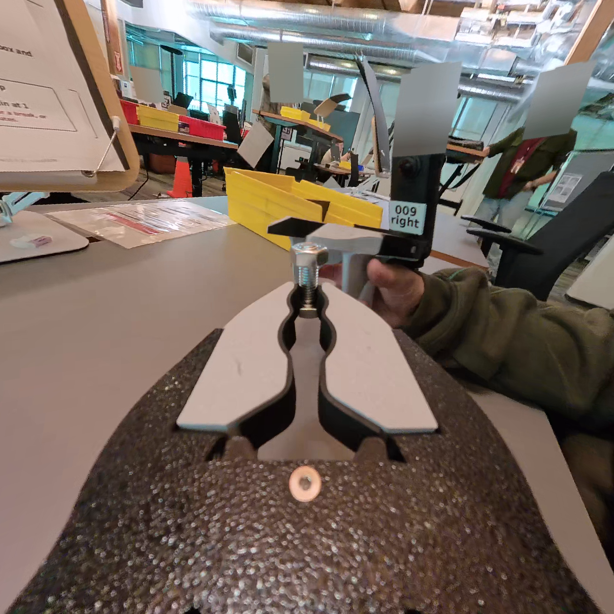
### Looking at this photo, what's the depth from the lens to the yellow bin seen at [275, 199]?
Somewhere near 47 cm.

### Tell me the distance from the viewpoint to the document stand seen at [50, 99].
Estimated at 25 cm.

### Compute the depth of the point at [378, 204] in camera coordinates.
Close to 133 cm.

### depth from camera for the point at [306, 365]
Close to 25 cm.

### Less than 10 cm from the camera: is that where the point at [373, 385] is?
Yes

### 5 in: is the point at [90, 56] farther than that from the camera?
Yes

